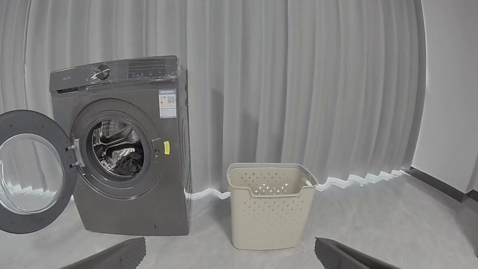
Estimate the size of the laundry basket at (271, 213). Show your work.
Actual span ≈ 41.8 cm
Opposite edges: (271, 163), (271, 249)
Apparent span = 249 - 163 = 86 px
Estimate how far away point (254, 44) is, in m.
1.011
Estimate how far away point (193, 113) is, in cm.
110.5
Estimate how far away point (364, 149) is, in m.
1.314
